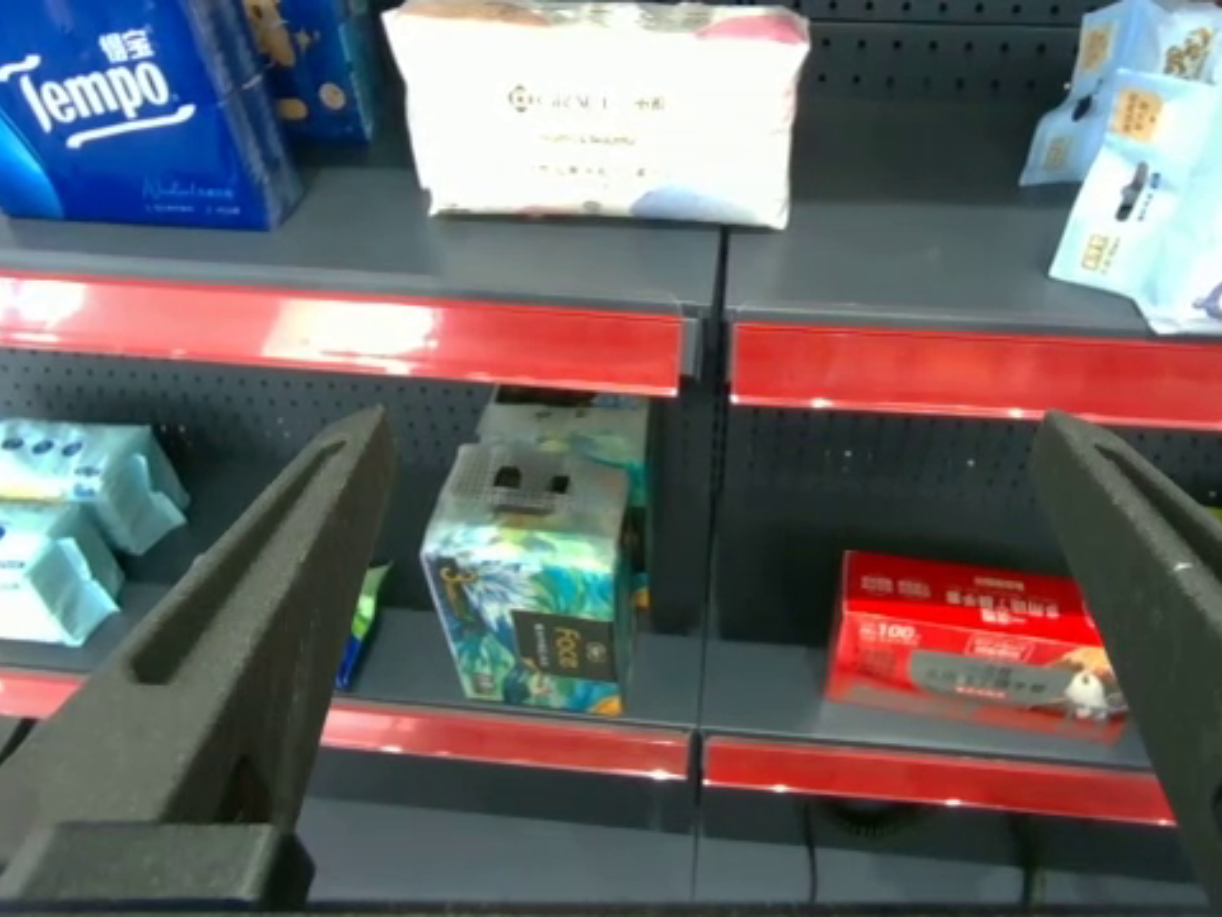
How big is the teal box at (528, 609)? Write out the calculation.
True span ≈ 20.5 cm
Edges: (528, 447), (528, 704)
Span in the image = 704 - 447 = 257 px
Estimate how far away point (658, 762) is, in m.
0.681
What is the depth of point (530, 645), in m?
0.617
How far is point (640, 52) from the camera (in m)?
0.405
